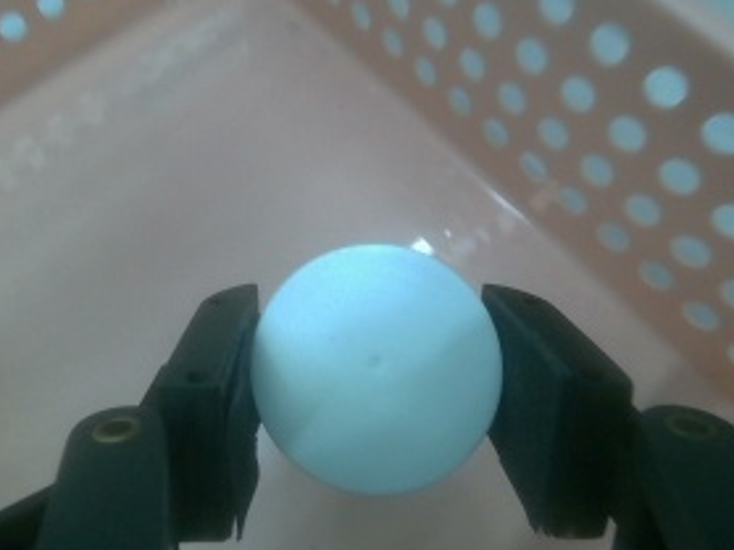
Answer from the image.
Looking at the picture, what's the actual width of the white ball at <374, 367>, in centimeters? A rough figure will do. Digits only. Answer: 3
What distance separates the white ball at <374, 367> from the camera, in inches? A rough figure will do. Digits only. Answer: 3
